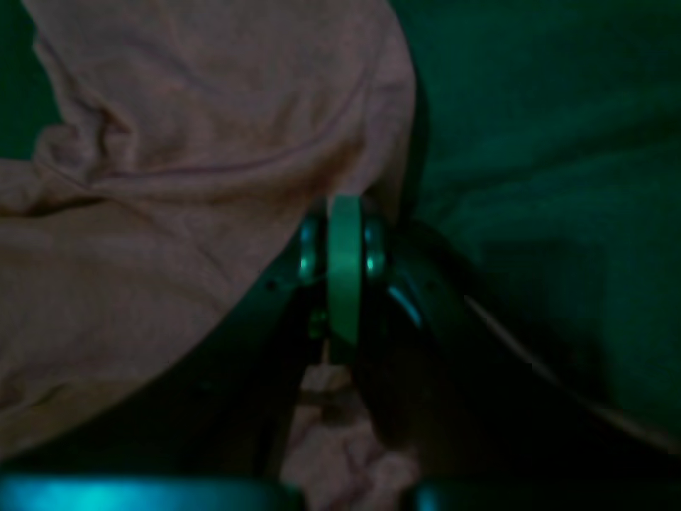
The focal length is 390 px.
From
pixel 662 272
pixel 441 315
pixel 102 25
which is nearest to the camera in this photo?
pixel 441 315

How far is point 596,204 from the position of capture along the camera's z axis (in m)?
0.143

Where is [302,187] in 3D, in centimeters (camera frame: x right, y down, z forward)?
(-1.6, -2.8, 16.2)

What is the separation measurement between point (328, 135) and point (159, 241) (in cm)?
9.4

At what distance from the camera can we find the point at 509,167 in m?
0.150

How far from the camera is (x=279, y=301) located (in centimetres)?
7.6

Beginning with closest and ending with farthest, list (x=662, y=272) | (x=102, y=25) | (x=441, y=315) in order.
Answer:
1. (x=441, y=315)
2. (x=662, y=272)
3. (x=102, y=25)

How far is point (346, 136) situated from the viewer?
0.156 meters

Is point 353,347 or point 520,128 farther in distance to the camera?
point 520,128

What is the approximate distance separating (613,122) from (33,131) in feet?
0.894

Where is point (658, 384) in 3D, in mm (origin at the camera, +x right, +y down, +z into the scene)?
(122, 49, 144)

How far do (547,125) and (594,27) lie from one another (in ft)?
0.121

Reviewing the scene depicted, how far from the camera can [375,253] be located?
0.089m

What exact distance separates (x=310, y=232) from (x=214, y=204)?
9.5cm

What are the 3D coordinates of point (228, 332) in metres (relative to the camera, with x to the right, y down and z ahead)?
(-0.020, 0.013, 0.069)

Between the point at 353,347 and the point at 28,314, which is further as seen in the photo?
the point at 28,314

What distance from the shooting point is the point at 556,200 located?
0.482ft

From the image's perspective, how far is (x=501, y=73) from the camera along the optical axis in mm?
147

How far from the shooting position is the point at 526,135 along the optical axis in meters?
0.147

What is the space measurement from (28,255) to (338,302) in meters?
0.199

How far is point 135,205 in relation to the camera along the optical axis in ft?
0.603

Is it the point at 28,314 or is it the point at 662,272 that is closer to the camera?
the point at 662,272

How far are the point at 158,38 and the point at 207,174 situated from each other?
0.073m
